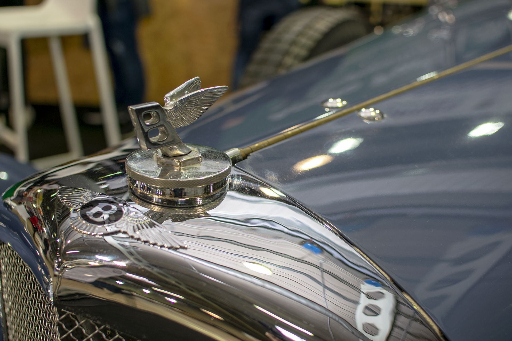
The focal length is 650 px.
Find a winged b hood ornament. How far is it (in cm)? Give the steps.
Position in the image: (175, 157)
Opposite edges: (173, 213), (180, 85)
Size in the image = √((180 - 173)² + (213 - 85)²) = 128 px
Real size ≈ 11.4 cm
Depth = focal length · real size / size in the image = 650 · 11.4 / 128 = 57.9 cm
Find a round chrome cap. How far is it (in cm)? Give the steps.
Position in the image: (178, 178)
Opposite edges: (128, 179), (228, 175)
Size in the image = √((228 - 128)² + (179 - 175)²) = 100 px
Real size ≈ 8.8 cm
Depth = focal length · real size / size in the image = 650 · 8.8 / 100 = 57.2 cm
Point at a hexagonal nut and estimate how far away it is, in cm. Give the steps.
Position in the image: (180, 159)
Opposite edges: (156, 161), (200, 157)
Size in the image = √((200 - 156)² + (161 - 157)²) = 44 px
Real size ≈ 3.9 cm
Depth = focal length · real size / size in the image = 650 · 3.9 / 44 = 57.6 cm
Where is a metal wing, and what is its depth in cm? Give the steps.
Position in the image: (147, 230)
Opposite edges: (122, 218), (185, 248)
Size in the image = √((185 - 122)² + (248 - 218)²) = 70 px
Real size ≈ 5.8 cm
Depth = focal length · real size / size in the image = 650 · 5.8 / 70 = 53.9 cm
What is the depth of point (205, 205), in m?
0.569
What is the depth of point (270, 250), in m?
0.545
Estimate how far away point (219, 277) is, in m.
0.518
